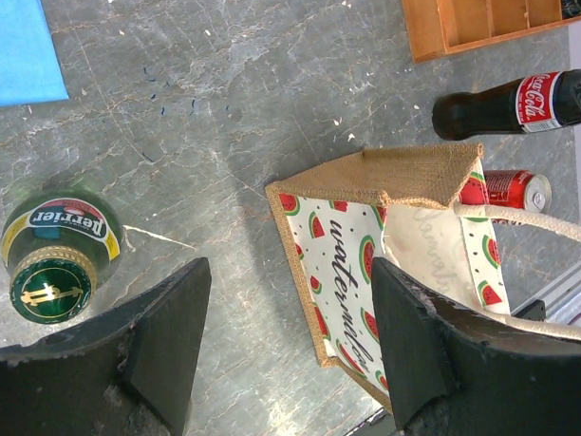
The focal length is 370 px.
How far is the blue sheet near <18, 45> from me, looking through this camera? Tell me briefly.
26.1 cm, roughly.
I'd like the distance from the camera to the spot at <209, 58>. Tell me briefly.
Depth: 33.3 cm.
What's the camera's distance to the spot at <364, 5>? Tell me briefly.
I'd estimate 40.8 cm.
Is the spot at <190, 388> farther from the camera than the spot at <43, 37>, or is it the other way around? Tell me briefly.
That's the spot at <43, 37>.
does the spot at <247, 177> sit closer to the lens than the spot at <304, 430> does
Yes
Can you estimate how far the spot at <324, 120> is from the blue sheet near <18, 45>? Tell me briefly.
Around 26.8 cm.
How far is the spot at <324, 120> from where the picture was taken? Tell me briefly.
Estimated at 39.8 cm.
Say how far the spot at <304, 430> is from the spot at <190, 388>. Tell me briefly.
Straight line: 36.4 cm.
